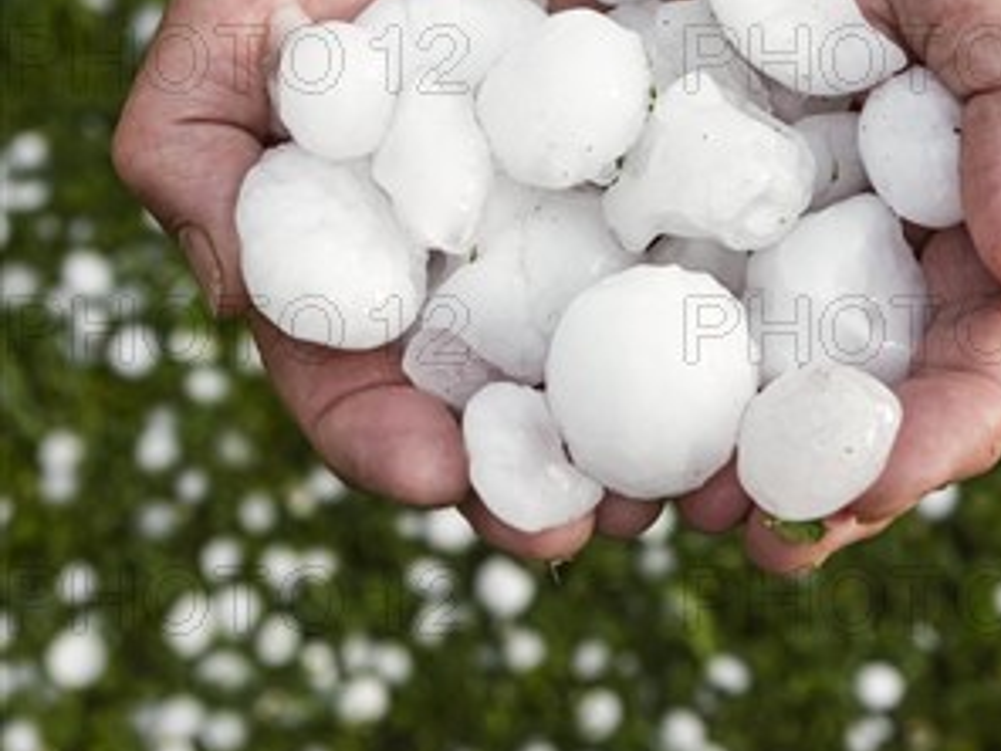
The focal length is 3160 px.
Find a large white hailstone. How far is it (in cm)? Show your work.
Location: (650, 380)
Edge pixels: (634, 495), (667, 265)
Apparent size = √((667 - 634)² + (495 - 265)²) = 232 px
Actual size ≈ 4.7 cm
Distance = focal length · actual size / apparent size = 3160 · 4.7 / 232 = 64.0 cm
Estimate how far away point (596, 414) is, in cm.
63.7
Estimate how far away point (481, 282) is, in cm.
66.4
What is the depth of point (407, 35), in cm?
68.0
